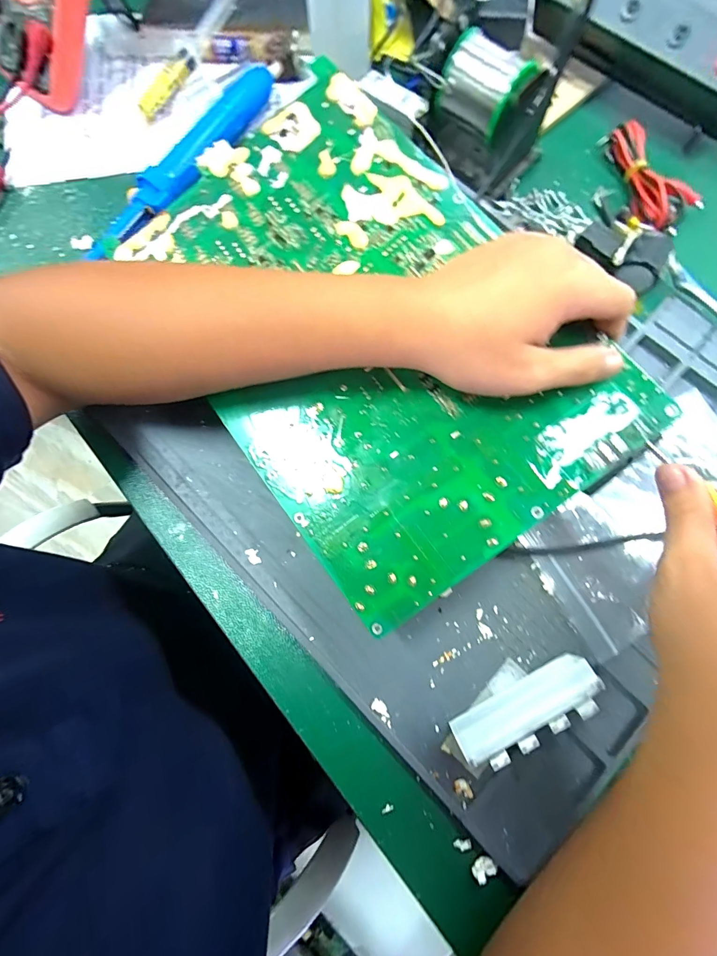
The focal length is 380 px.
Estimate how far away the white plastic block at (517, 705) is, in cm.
22.7
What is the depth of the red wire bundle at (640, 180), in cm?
32.0
